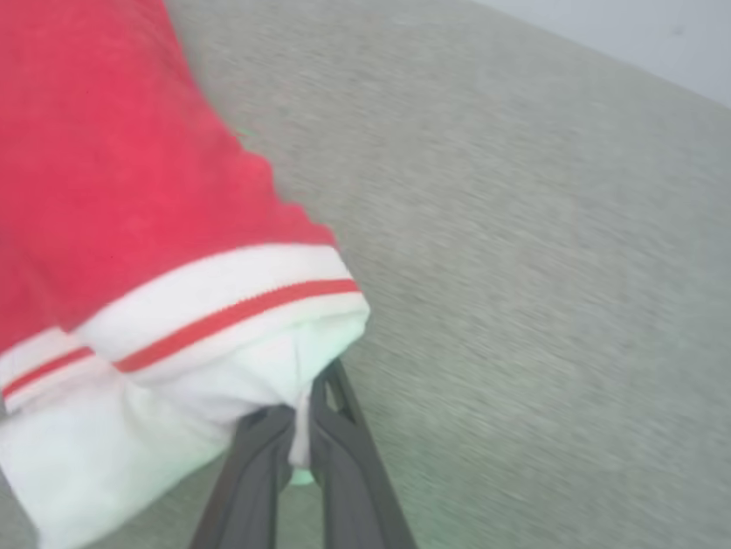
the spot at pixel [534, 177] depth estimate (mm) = 212
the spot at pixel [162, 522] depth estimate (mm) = 124
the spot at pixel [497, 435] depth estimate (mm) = 155
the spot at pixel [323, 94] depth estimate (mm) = 206
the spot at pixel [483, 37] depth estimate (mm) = 258
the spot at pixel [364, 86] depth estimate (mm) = 214
